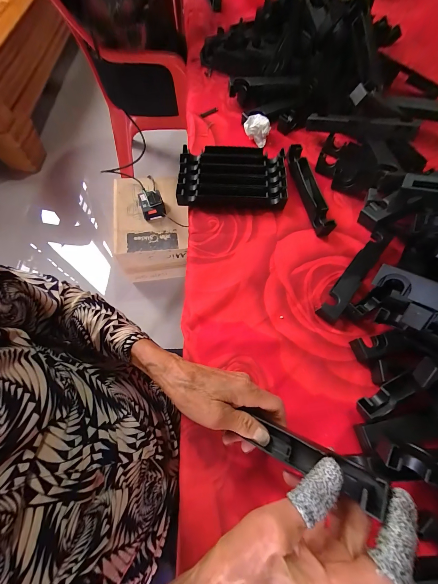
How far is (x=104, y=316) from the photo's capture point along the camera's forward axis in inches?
12.31

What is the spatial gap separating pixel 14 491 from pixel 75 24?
78.4 cm

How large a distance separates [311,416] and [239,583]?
19.5 cm

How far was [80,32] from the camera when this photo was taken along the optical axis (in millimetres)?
518

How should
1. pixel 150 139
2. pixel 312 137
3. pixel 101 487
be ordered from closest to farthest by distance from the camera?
pixel 101 487 < pixel 312 137 < pixel 150 139

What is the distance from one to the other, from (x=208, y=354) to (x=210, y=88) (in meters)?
0.657

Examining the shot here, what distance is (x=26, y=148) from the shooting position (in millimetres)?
1051

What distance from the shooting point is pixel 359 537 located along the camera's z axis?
0.585 ft

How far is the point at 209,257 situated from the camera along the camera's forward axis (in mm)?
411

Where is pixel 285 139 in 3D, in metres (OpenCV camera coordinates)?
(0.141, -0.324, 0.519)

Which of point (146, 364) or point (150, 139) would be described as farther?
point (150, 139)

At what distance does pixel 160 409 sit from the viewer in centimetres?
36.7

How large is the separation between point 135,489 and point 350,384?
0.983ft

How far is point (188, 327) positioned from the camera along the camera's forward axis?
1.196ft

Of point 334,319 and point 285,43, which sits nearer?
point 334,319

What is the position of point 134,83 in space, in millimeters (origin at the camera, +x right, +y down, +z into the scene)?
(-251, -620, 722)

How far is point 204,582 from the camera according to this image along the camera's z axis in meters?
0.176

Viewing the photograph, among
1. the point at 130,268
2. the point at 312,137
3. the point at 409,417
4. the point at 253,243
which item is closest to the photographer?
the point at 409,417

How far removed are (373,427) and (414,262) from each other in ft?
0.825

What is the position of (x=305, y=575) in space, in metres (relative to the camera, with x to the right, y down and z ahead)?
(0.055, 0.181, 0.155)

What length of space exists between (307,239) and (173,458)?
410 millimetres

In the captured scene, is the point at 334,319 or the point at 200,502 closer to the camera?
the point at 200,502

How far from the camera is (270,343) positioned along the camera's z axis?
13.86 inches
